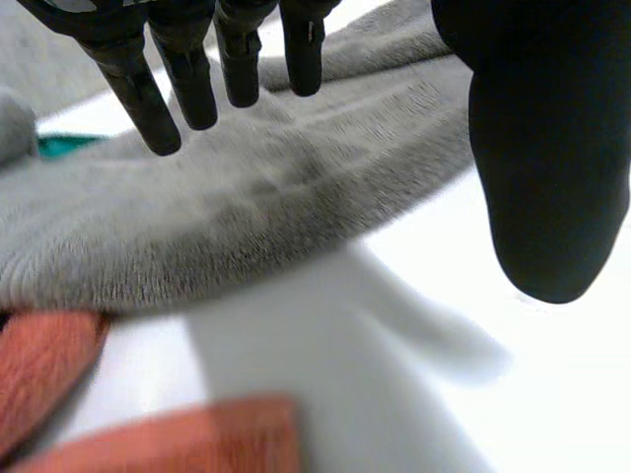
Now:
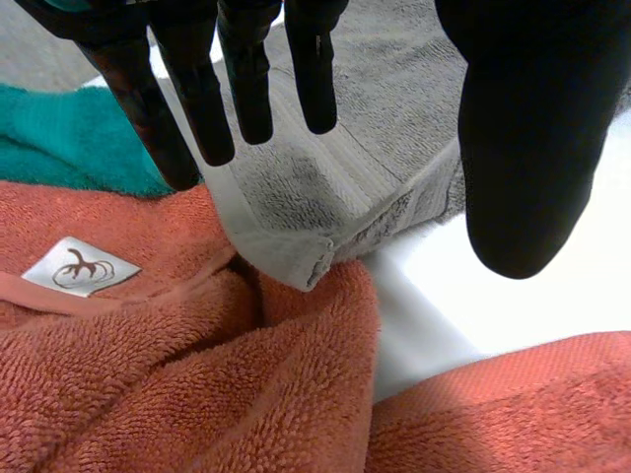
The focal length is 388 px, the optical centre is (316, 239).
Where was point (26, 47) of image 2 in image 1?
out of view
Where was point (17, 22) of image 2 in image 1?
out of view
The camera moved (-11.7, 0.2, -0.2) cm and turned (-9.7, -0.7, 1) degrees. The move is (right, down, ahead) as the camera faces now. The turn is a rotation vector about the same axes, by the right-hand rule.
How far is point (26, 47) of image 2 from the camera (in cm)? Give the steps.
Match in image 1: out of view, so can't triangulate
Depth by eye ≈ 50.8 cm
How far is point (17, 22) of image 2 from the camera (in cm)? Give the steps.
Match in image 1: out of view, so can't triangulate
Depth by eye ≈ 48.9 cm
